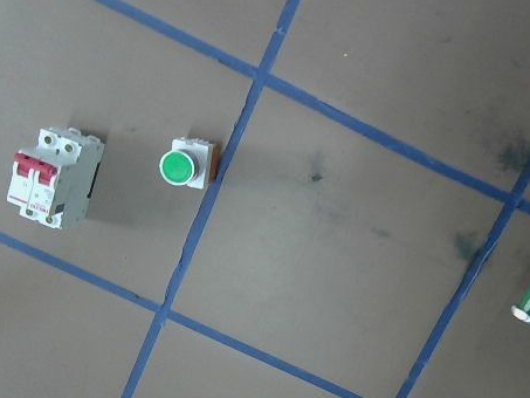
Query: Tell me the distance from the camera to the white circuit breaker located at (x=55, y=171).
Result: Roughly 421 millimetres.
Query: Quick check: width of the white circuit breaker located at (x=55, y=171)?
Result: About 69 millimetres across.
